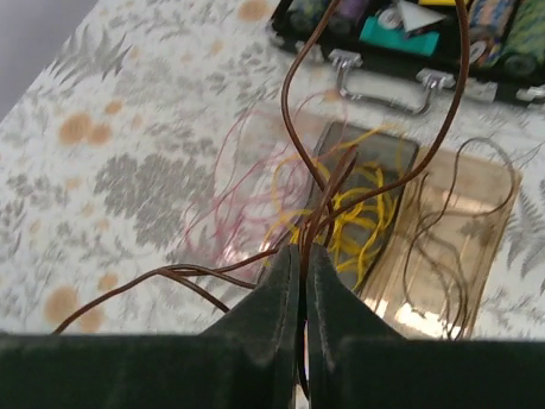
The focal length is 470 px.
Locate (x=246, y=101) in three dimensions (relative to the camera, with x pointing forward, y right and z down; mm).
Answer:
(527, -29, -116)

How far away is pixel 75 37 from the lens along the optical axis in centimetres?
66.1

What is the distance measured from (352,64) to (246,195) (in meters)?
0.172

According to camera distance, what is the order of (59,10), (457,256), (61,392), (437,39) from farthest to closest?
1. (59,10)
2. (437,39)
3. (457,256)
4. (61,392)

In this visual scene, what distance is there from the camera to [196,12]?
0.608 meters

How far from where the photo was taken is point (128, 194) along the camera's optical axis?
20.75 inches

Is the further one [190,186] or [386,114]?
[190,186]

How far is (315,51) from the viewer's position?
1.613 ft

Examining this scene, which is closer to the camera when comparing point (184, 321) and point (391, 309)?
point (391, 309)

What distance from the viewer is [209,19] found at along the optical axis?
0.596 metres

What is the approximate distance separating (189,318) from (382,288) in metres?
0.184

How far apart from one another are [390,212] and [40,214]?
1.309ft

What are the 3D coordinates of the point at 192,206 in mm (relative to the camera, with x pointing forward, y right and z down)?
(496, -82, 2)

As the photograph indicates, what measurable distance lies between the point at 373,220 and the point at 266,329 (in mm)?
332

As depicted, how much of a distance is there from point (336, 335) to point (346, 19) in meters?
0.461

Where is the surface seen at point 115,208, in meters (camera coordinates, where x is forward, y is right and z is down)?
(0.526, -0.171, 0.004)

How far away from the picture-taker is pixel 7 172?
598mm

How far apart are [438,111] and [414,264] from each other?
15.8 cm

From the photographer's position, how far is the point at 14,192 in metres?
0.582

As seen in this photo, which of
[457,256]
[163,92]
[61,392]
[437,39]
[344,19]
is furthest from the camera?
[163,92]

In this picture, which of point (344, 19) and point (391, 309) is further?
point (344, 19)

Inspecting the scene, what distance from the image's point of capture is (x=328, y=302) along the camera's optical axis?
0.095m

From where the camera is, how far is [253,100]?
525 millimetres
